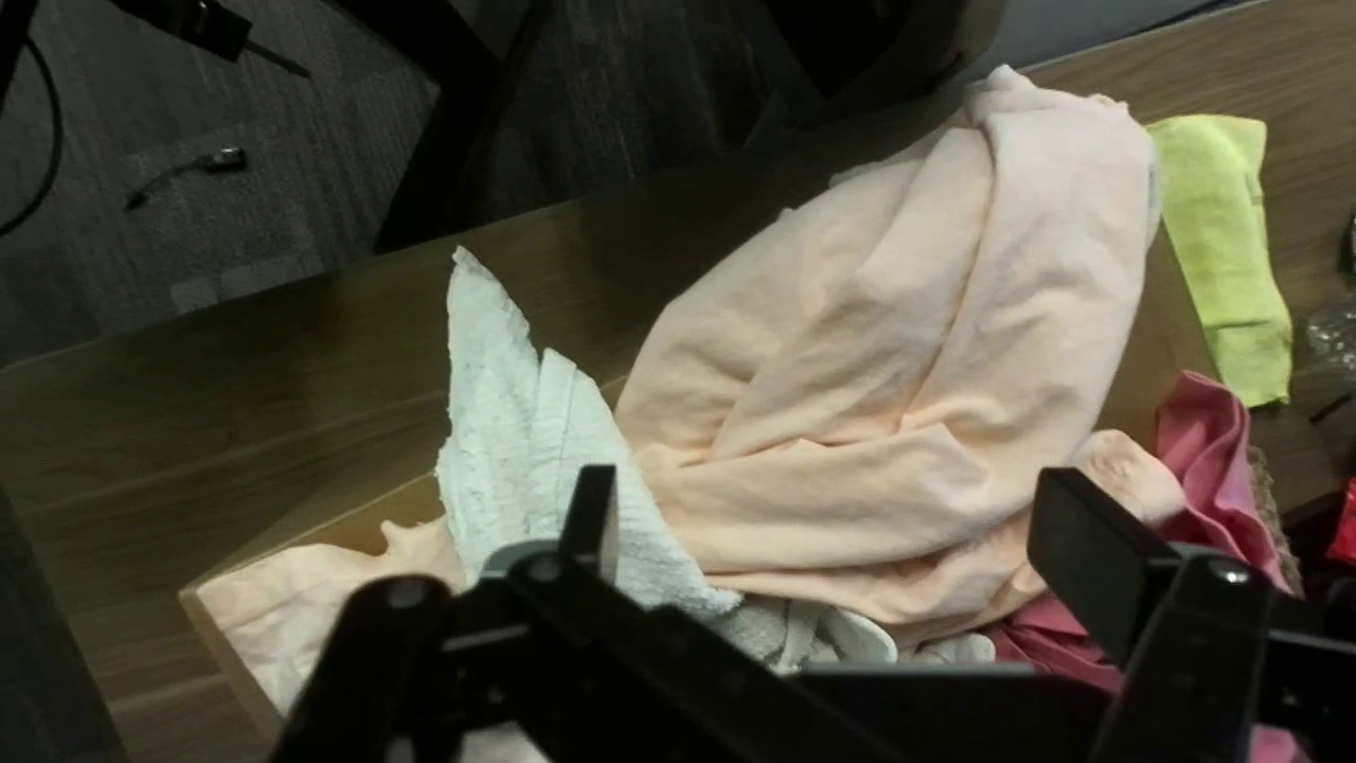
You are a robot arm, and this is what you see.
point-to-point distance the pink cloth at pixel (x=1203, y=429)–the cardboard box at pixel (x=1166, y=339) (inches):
1.6
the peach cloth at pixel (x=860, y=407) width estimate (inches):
6.3
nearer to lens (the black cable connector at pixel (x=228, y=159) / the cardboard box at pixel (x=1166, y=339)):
cardboard box
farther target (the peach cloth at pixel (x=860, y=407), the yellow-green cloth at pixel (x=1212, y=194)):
yellow-green cloth
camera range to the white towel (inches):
12.7
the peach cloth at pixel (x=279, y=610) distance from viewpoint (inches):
12.6
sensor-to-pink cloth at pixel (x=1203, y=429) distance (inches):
12.8
